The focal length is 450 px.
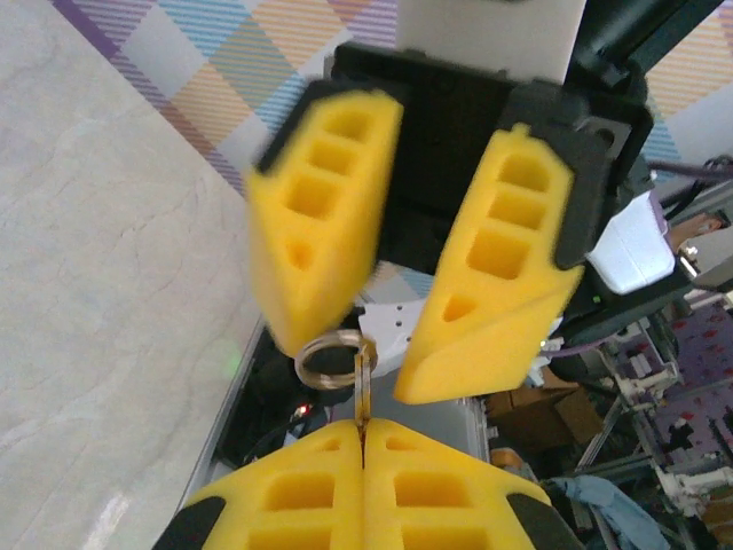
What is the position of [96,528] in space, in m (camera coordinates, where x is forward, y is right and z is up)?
(0.320, -0.189, -0.181)

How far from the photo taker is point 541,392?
2.960m

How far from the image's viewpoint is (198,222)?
0.555m

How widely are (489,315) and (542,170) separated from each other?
41 mm

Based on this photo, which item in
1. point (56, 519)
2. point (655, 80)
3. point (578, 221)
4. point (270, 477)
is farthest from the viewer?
point (655, 80)

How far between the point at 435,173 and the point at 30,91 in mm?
500

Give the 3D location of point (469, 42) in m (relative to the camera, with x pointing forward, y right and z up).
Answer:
(0.129, 0.032, 0.068)

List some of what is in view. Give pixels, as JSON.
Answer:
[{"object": "key", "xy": [364, 394]}]

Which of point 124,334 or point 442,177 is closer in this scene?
point 442,177

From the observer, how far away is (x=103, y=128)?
503 mm

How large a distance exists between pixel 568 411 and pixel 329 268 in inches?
132.92

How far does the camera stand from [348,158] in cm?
10.1

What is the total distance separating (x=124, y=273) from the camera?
437 millimetres

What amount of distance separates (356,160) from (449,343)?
46 millimetres

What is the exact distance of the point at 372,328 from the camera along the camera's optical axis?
1.413ft

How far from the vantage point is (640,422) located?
335.8 centimetres

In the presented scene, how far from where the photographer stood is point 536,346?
87 mm

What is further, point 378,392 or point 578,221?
point 378,392
